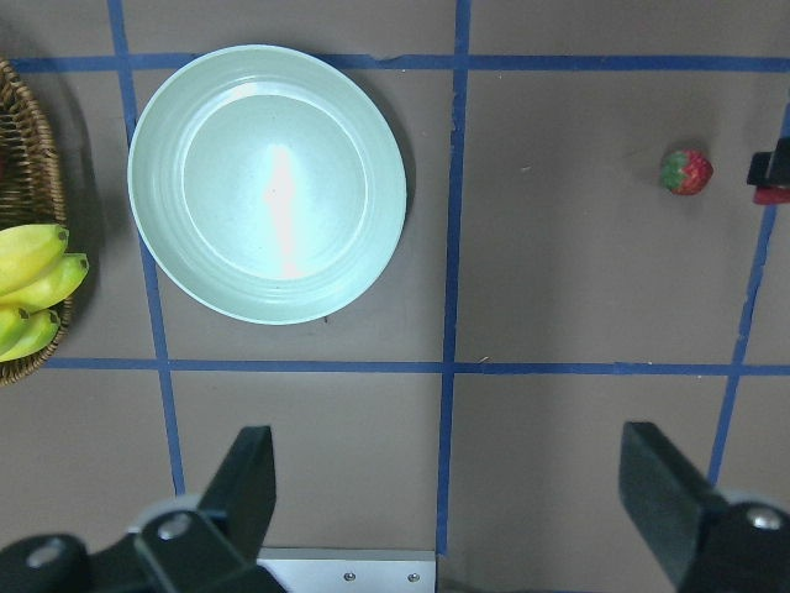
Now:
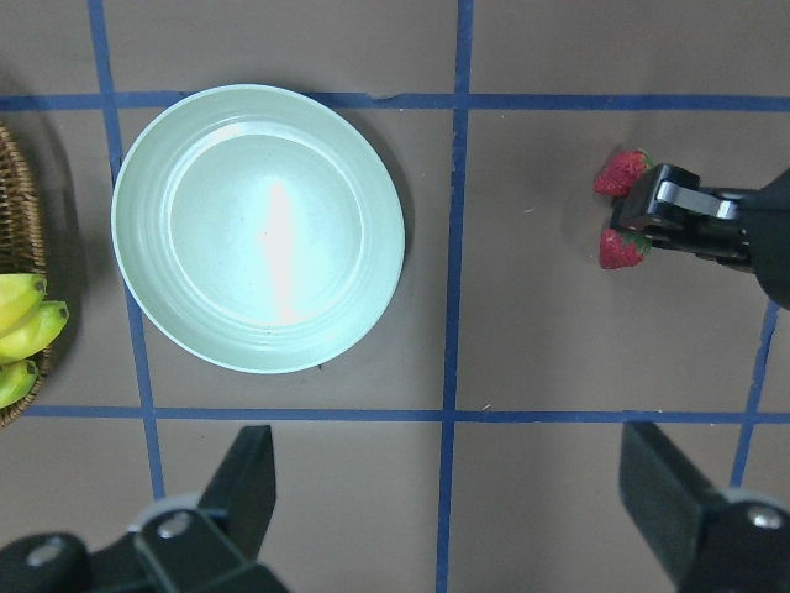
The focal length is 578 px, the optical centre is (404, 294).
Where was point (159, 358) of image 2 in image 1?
[174, 311]
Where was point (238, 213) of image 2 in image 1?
[248, 171]
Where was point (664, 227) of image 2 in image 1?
moved
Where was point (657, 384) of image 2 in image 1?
[647, 337]
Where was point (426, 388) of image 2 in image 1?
[427, 341]
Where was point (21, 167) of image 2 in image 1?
[42, 125]
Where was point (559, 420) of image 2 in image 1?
[554, 372]
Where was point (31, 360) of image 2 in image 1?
[53, 310]
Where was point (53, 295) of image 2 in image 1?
[73, 249]
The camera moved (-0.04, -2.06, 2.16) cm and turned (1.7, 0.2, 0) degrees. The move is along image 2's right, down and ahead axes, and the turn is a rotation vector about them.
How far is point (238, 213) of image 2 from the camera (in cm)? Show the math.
Match in image 1: (248, 171)
Lens distortion: small
Without the rotation = (248, 171) rotated by (-1.7, -0.2, 0) degrees = (247, 189)
Parallax in y = 189 - 213 = -24 px
Pixels from centre = 189 - 294 = -105 px
Depth = (focal length × move down - pixels from centre × move ahead) / parallax = (578 × (-2.06) - (-105) × 2.16) / (-24) = (-1190.68 - (-226.8)) / (-24) = -963.88 / (-24) = 40.2 cm
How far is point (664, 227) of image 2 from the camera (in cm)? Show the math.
Match in image 1: it moved, so can't triangulate
Estimated depth ≈ 32.6 cm
